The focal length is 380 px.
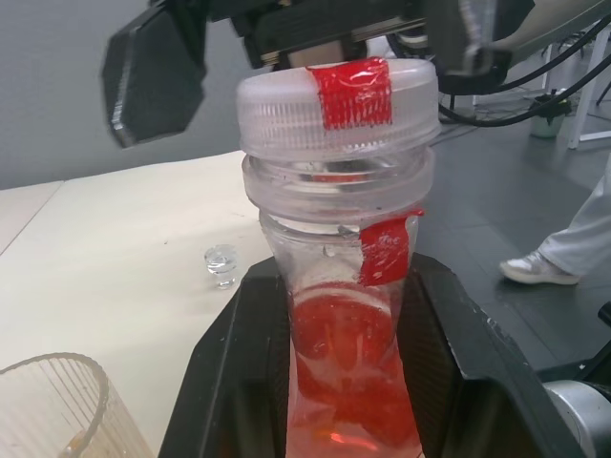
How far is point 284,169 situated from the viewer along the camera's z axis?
6.5 centimetres

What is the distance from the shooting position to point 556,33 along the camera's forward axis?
0.220m

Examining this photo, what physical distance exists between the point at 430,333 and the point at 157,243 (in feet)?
1.269

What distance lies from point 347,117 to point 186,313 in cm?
28.6

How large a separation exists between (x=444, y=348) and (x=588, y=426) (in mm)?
334

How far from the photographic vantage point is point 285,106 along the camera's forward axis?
6.1cm

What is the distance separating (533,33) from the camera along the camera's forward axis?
209 mm

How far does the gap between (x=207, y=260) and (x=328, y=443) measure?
29.0 centimetres

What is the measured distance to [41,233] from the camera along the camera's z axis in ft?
1.506

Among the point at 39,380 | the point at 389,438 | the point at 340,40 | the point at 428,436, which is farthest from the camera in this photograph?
the point at 39,380

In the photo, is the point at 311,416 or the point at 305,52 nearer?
the point at 311,416

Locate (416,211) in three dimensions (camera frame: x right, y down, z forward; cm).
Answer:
(2.0, -0.3, 6.9)

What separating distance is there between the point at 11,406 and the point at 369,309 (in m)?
0.169

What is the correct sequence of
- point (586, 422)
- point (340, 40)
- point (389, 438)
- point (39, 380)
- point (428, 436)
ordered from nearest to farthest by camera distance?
point (428, 436), point (389, 438), point (340, 40), point (39, 380), point (586, 422)

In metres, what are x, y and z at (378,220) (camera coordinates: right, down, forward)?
(0.012, -0.001, 0.065)

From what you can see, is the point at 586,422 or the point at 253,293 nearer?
the point at 253,293

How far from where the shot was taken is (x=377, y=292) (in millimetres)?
72

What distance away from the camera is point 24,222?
0.489 meters

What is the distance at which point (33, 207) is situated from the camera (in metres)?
0.527

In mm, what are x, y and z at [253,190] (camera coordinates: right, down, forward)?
(-10, -7, 71)

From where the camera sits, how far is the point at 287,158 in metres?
0.063

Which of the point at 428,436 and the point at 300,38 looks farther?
the point at 300,38
